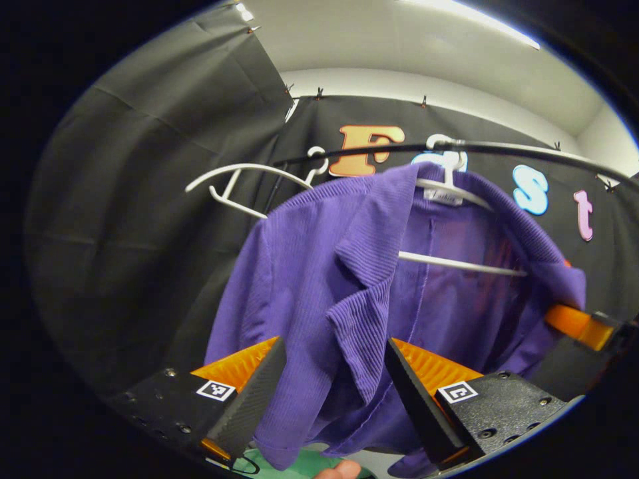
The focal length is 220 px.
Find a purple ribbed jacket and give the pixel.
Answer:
[313,280]

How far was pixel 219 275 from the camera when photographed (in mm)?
783

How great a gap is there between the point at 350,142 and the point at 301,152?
0.776 feet

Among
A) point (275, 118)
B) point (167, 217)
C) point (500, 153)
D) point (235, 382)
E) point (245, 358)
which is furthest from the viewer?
point (275, 118)

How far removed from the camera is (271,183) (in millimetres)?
911

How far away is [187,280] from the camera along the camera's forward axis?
2.054 ft

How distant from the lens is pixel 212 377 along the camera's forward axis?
0.078m

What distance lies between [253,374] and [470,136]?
1.047 metres

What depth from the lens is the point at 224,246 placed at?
0.800 metres

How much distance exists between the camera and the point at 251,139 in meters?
0.795

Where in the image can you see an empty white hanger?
[233, 179]

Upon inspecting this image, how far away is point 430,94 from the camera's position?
3.559ft

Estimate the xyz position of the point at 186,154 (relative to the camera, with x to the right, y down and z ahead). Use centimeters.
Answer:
(-42.6, -30.1, 52.0)

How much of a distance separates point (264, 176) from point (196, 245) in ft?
1.561

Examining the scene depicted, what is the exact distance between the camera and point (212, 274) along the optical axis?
0.741m

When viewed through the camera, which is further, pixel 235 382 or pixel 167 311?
pixel 167 311

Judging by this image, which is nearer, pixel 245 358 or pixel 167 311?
pixel 245 358

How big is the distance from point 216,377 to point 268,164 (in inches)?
39.23

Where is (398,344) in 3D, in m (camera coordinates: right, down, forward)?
(0.053, 0.084, 0.124)

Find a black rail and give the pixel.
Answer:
(512,148)
